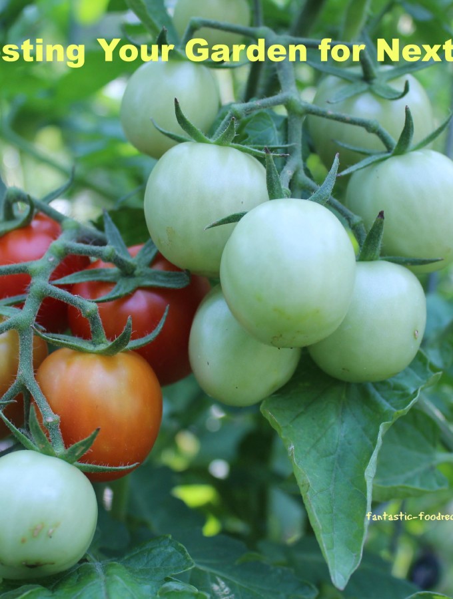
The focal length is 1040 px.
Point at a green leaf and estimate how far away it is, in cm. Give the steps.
Position in the image: (339, 450)
Edges: (333, 582), (347, 384)
Span in the image = sqrt((347 - 333)**2 + (582 - 384)**2) = 198 px
True span ~ 6.9 cm
Depth = focal length * true span / span in the image = 1040 * 6.9 / 198 = 36.2 cm
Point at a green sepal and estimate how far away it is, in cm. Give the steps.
Position in the image: (88, 343)
Edges: (34, 331), (128, 342)
Span in the image = sqrt((128 - 34)**2 + (342 - 331)**2) = 95 px
True span ~ 3.3 cm
Depth = focal length * true span / span in the image = 1040 * 3.3 / 95 = 36.1 cm
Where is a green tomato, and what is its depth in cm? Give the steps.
Position in the image: (288, 272)
Edges: (287, 347), (290, 199)
Span in the image = sqrt((290 - 287)**2 + (347 - 199)**2) = 148 px
True span ~ 4.6 cm
Depth = focal length * true span / span in the image = 1040 * 4.6 / 148 = 32.3 cm
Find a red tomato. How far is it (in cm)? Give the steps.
Position in the image: (148, 317)
Edges: (73, 285), (188, 336)
Span in the image = sqrt((188 - 73)**2 + (336 - 285)**2) = 126 px
True span ~ 4.8 cm
Depth = focal length * true span / span in the image = 1040 * 4.8 / 126 = 39.6 cm
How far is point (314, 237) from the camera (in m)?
0.32
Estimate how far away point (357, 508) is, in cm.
33.2
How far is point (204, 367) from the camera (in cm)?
36.6
